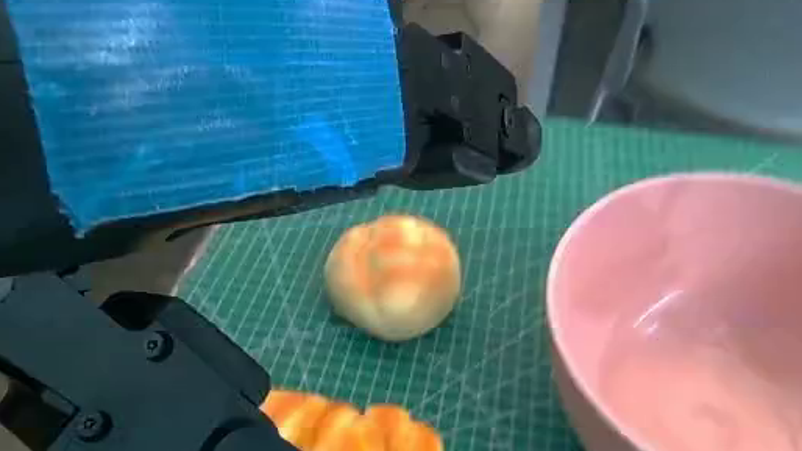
Operator: Before the grasp: does the round bread roll seen at (393, 266) fit within a 150 millimetres grip aperture? Write 1 for yes and 0 for no.
Robot: 1
Operator: From the camera, how far is the round bread roll seen at (393, 266)? Say it as you would aloud.
Robot: three hundred thirty-five millimetres
Operator: What's the depth to the pink bowl seen at (729, 308)? Say it as you would aloud.
Robot: three hundred forty-four millimetres
